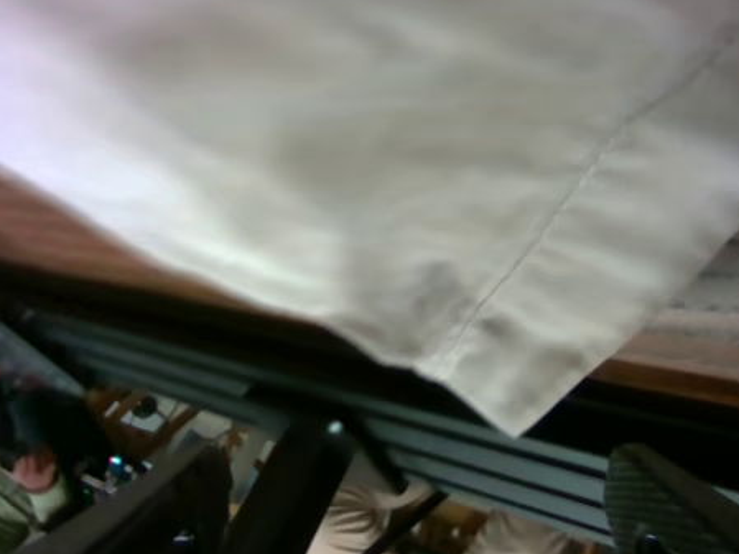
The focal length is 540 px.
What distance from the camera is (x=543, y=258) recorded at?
10.1 cm

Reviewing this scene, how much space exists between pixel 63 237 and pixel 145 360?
0.189 feet

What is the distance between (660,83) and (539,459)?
3.99 inches

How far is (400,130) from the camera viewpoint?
0.322 ft

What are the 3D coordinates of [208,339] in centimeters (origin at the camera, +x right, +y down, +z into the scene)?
(-5.7, 2.2, 19.8)

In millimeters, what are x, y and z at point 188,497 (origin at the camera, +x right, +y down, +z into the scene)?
(-27, 33, 83)

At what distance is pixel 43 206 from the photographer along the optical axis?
0.645 feet

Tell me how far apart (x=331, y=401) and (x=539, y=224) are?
10.0cm

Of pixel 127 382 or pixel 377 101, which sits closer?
pixel 377 101

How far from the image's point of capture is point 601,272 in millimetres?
96

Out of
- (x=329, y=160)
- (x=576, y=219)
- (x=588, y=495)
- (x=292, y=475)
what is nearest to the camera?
(x=576, y=219)

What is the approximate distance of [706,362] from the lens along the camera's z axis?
0.10 m

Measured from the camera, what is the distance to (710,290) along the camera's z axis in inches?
3.60

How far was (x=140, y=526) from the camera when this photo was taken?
0.07 metres

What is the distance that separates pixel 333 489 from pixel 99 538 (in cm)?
12.7

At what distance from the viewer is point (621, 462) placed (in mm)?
88

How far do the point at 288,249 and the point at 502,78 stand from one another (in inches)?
2.76

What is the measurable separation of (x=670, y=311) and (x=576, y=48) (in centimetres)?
5.6

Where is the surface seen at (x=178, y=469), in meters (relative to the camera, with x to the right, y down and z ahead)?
(-0.028, 0.028, 0.081)

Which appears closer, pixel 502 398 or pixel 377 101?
pixel 377 101

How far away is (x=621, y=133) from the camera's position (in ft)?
0.26

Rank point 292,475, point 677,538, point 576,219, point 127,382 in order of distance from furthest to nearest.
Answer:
point 127,382 → point 292,475 → point 576,219 → point 677,538

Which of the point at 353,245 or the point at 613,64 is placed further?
the point at 353,245
